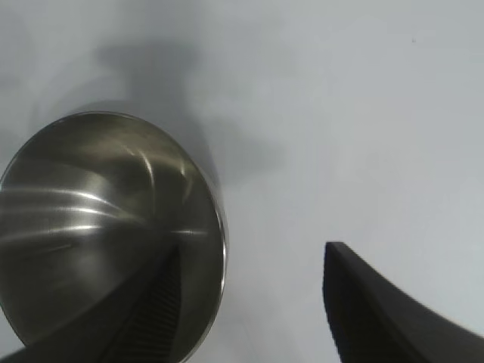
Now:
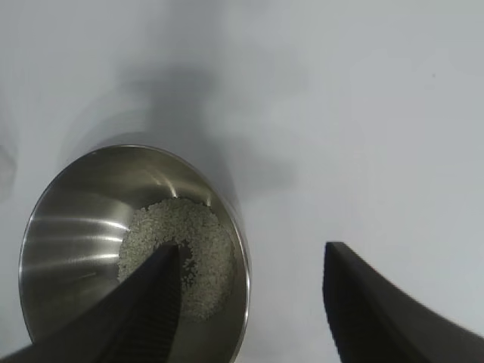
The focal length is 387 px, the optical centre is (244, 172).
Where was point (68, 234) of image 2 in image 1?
[39, 205]
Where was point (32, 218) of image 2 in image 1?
[0, 188]
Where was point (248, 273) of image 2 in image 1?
[225, 245]
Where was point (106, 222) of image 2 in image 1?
[79, 193]
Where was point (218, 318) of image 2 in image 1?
[195, 288]
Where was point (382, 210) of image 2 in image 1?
[359, 181]
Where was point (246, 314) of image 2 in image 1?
[222, 282]
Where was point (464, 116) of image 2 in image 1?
[443, 87]
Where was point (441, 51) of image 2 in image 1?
[423, 20]
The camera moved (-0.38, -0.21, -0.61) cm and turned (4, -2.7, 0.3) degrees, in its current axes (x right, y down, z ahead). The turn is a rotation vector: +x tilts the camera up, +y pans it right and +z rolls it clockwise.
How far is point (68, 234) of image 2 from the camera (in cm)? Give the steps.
In image 1: (39, 205)
Lens distortion: small
Without the rotation = (39, 205) rotated by (-4, 2.7, -0.3) degrees = (60, 232)
Disparity in x = 60 − 68 = -8 px, too small to triangulate
Depth ≈ 34.4 cm
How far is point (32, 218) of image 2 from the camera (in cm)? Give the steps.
In image 1: (0, 188)
Lens distortion: small
Without the rotation = (0, 188) rotated by (-4, 2.7, -0.3) degrees = (24, 216)
Disparity in x = 24 − 32 = -8 px, too small to triangulate
Depth ≈ 31.8 cm
